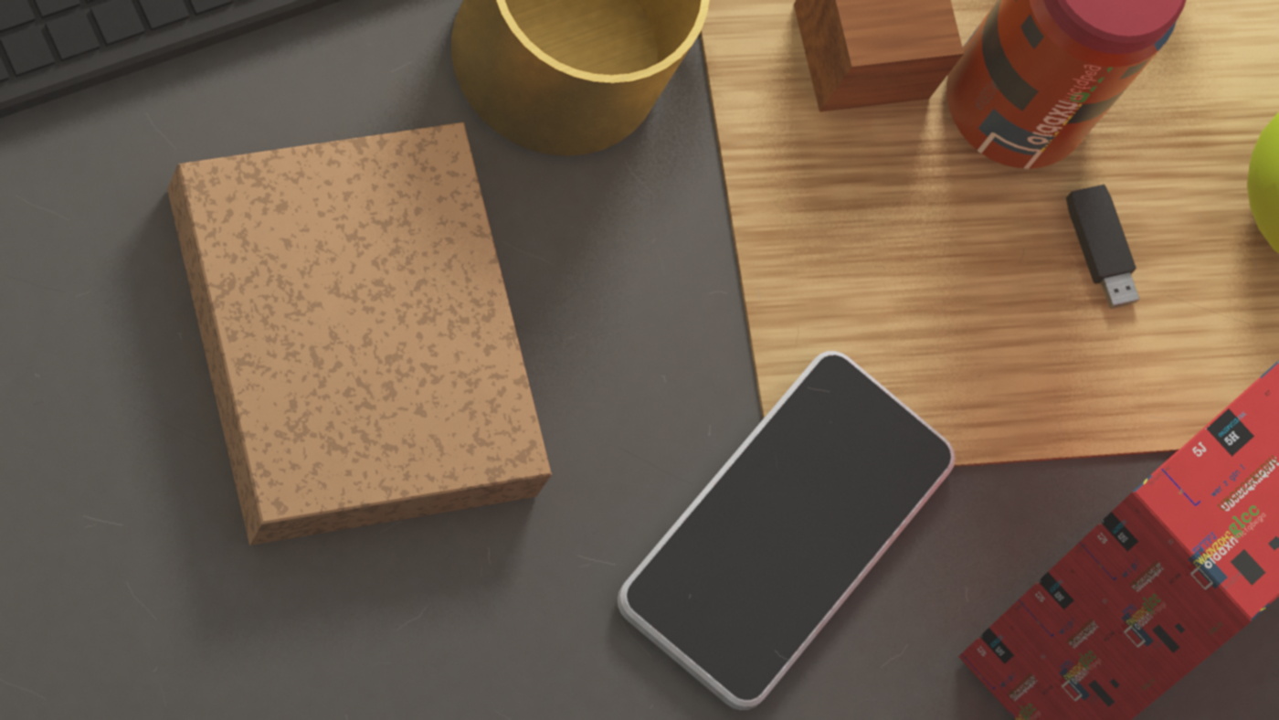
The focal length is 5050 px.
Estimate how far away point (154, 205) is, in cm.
194.8
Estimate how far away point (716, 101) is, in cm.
201.8
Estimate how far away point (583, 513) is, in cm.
194.8
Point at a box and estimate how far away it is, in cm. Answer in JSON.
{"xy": [357, 333], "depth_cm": 192.0}
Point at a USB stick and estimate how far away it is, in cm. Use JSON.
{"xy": [1104, 244], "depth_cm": 202.8}
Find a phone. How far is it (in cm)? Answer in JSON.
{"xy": [786, 530], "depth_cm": 195.4}
